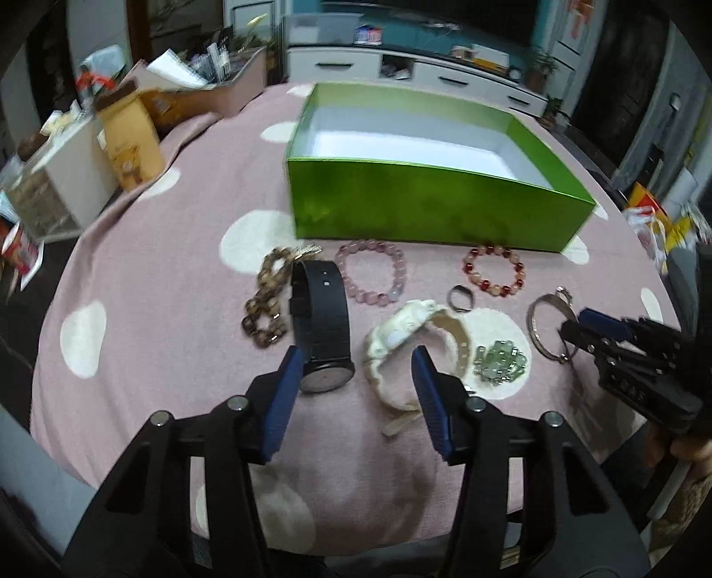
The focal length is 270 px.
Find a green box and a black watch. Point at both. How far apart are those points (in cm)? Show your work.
Green box: at (389, 163), depth ≈ 15.7 cm
Black watch: at (317, 303), depth ≈ 12.7 cm
Gap across the image ≈ 9.2 cm
Depth gap = 15.7 - 12.7 = 3.0 cm
Distance = √(gap across the image² + depth gap²) = √(9.2² + 3.0²) = 9.7 cm
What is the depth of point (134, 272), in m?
0.181
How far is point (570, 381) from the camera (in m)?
0.156
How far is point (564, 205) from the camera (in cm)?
17.8
